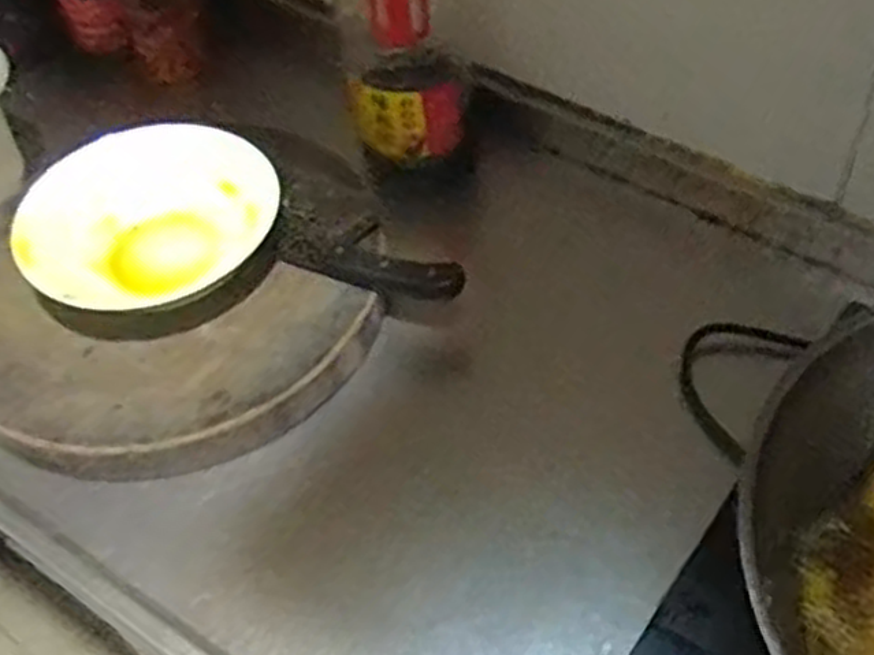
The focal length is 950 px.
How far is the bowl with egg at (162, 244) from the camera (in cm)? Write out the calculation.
Edge pixels: (8, 230), (275, 230)
True size ~ 20.5 cm
Size in pixels = 275 - 8 = 267 px
Depth = focal length * true size / size in pixels = 950 * 20.5 / 267 = 72.9 cm
